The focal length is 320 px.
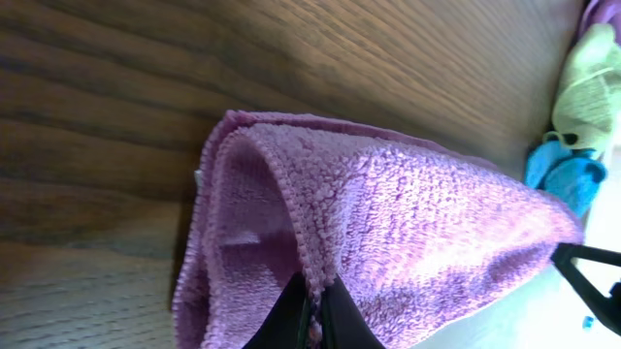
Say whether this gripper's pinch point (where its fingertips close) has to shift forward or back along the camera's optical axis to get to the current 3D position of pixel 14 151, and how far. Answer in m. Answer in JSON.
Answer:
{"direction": "back", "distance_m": 0.018}

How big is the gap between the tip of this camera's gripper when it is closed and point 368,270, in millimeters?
51

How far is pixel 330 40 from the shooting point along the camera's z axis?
0.462 ft

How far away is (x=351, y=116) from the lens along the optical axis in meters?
0.160

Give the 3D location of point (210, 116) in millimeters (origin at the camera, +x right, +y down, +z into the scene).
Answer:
(-36, -20, 110)

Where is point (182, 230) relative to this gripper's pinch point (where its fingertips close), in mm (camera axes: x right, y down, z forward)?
(-45, -14, 15)

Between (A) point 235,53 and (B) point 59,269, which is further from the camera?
(A) point 235,53

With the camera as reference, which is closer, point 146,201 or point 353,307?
point 353,307

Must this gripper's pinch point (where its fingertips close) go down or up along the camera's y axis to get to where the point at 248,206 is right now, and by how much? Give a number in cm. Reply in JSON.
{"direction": "up", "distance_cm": 2.3}

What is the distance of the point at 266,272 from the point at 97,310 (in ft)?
0.174

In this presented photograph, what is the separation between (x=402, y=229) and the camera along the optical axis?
14.3 cm

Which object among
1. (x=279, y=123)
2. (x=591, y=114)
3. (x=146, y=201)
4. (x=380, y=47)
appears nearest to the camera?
(x=146, y=201)

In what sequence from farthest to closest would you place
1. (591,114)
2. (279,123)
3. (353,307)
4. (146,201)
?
(591,114)
(279,123)
(146,201)
(353,307)

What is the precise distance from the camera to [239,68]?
114 millimetres

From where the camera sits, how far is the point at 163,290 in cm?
10.9

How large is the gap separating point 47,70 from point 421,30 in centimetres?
18.1

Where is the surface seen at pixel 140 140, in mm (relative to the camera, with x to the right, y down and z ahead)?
(-53, -11, 96)

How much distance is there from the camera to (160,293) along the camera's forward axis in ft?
0.357

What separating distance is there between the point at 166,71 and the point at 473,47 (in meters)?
0.230

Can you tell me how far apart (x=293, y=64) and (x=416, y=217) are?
88mm

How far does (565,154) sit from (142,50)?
1.763ft

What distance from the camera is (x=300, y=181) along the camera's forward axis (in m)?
0.091

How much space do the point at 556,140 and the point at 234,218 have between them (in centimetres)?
48.0

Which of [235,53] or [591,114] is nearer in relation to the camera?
[235,53]

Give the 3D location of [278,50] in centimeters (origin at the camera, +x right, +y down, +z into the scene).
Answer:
(-1.3, -4.9, 12.4)

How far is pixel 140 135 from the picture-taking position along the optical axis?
0.096 metres

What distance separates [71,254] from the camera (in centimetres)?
8.9
